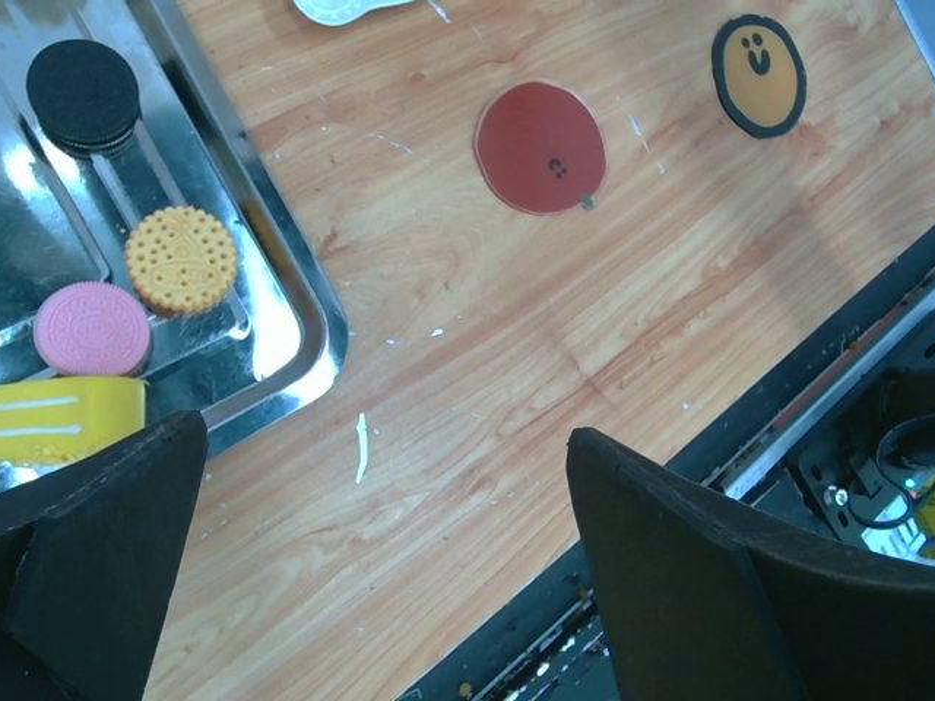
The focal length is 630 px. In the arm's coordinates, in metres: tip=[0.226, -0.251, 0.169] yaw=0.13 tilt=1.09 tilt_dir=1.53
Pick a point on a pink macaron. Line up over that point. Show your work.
Pink macaron: at (91, 324)
Going straight down, the gripper lands at: (285, 453)
Offset right in the image ≈ -0.087 m
Offset up in the image ≈ 0.051 m
Image right, in the arm's axes = (cos(yaw), sin(yaw)) = (cos(0.13), sin(0.13)) = (0.992, 0.130)
Image up, in the arm's axes = (-sin(yaw), cos(yaw)) = (-0.130, 0.992)
Move = offset right · image right + offset up · image up = -0.087 · (0.992, 0.130) + 0.051 · (-0.130, 0.992) = (-0.093, 0.039) m
New position = tip + move = (0.226, -0.251) + (-0.093, 0.039) = (0.133, -0.212) m
Length of the move = √((-0.093)² + 0.039²) = 0.101 m
Lined up before moving (within 0.02 m)? 0.101 ≥ 0.02, so no
